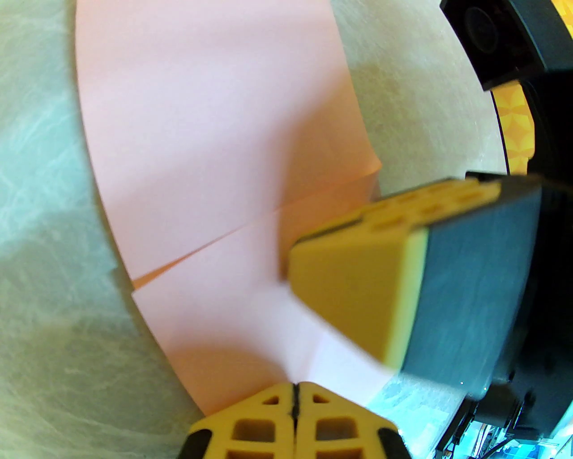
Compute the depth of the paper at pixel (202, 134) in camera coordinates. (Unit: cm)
7.0 cm

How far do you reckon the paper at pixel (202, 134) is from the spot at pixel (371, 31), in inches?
4.3 in

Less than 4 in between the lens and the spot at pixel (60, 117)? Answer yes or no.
yes

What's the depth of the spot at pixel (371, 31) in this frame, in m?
0.114 m

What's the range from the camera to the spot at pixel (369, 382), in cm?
12.4 cm

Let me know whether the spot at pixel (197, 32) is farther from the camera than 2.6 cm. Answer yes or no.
yes

